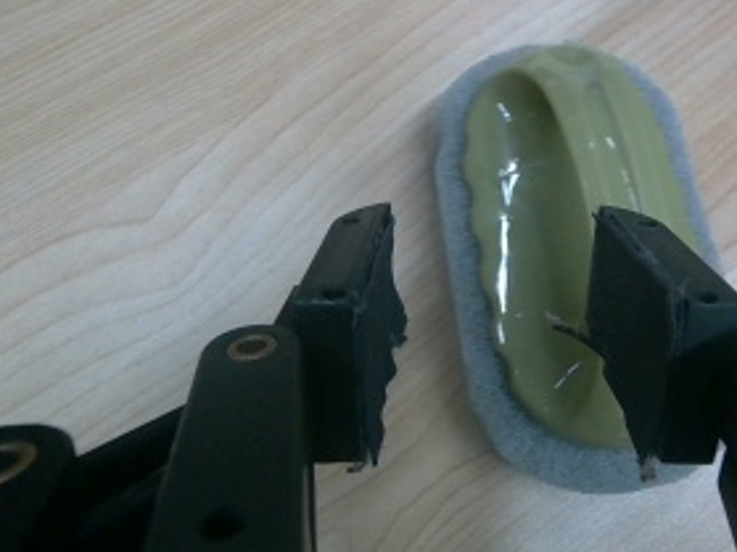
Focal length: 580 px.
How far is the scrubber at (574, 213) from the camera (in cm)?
15.8
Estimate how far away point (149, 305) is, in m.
0.186
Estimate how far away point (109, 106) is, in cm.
20.6
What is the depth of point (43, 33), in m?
0.214
